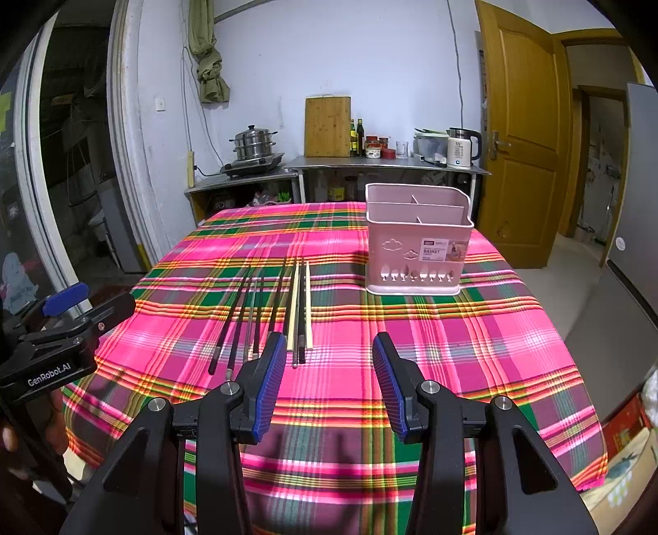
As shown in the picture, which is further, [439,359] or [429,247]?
[429,247]

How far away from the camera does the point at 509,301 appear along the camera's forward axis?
12.46 inches

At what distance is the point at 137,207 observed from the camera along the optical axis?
3.578 feet

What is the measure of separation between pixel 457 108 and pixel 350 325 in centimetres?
185.5

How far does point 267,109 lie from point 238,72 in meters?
0.411

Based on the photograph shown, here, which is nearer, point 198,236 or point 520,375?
point 520,375

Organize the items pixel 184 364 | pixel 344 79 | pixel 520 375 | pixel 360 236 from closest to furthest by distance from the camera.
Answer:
pixel 520 375 → pixel 184 364 → pixel 360 236 → pixel 344 79

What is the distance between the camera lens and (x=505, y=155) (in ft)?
3.798

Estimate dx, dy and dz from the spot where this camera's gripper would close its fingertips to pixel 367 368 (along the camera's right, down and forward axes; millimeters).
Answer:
(42, 63, 130)

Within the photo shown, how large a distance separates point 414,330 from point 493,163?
1.496 meters

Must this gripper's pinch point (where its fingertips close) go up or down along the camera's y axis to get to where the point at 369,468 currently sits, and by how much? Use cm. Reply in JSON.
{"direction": "down", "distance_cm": 12.6}

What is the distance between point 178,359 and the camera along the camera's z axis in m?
0.277

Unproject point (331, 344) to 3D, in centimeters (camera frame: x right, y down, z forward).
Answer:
(0.4, 8.0, 29.1)

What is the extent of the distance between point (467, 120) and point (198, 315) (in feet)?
6.531

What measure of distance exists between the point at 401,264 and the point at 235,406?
30.4cm

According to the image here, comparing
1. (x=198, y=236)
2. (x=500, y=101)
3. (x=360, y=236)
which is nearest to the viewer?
(x=360, y=236)

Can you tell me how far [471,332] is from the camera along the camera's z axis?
0.284m

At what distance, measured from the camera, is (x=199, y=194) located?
1.451 m

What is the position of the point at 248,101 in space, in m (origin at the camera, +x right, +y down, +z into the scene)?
(-0.578, -1.271, 1.456)

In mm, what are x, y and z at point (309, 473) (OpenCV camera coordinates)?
(-15, 166, 166)

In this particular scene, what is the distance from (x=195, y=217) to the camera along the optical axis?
1.493 metres

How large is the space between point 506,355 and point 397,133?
1696 mm

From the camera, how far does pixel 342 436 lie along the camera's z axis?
196mm

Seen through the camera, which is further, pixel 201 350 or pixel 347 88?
pixel 347 88

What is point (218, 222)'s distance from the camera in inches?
27.12

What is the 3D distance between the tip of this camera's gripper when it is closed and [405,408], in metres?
0.065

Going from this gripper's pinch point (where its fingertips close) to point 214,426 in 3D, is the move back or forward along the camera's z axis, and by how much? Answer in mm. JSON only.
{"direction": "back", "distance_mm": 71}
